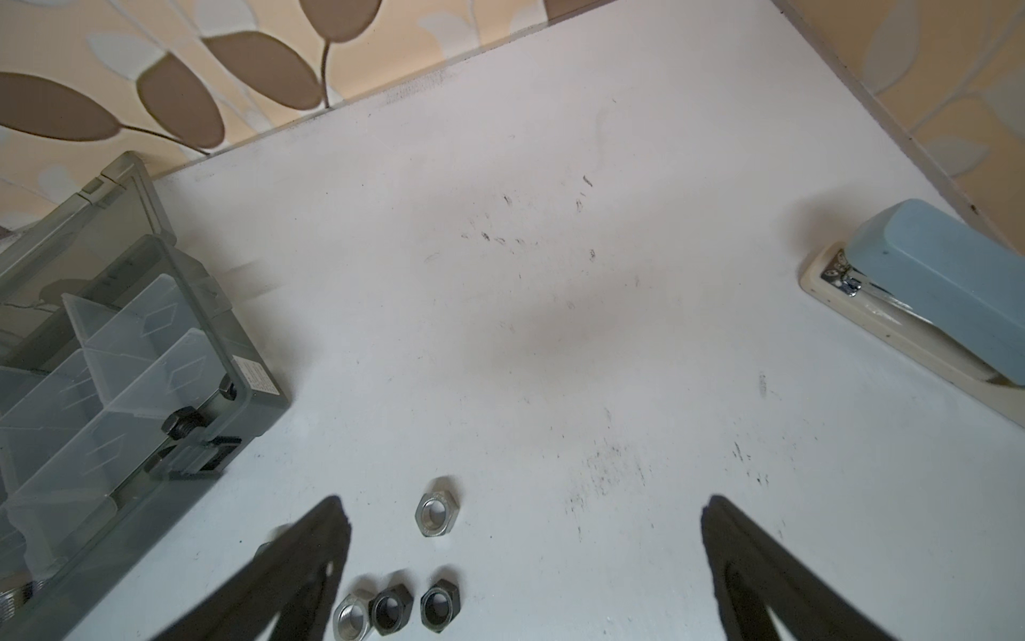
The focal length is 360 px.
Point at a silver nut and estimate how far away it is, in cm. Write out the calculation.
Location: (439, 508)
Edge pixels: (415, 516), (458, 510)
Span in pixels = √((458 − 415)² + (516 − 510)²) = 43 px
Real span ≈ 2.8 cm
Distance from the camera = focal length × real span / span in pixels = 360 × 2.8 / 43 = 23.4 cm
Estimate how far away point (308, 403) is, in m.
0.29
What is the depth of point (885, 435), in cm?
21.2
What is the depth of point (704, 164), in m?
0.30
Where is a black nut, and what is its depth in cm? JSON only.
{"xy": [439, 602], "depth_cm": 22.1}
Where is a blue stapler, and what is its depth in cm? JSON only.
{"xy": [920, 279], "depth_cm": 18.6}
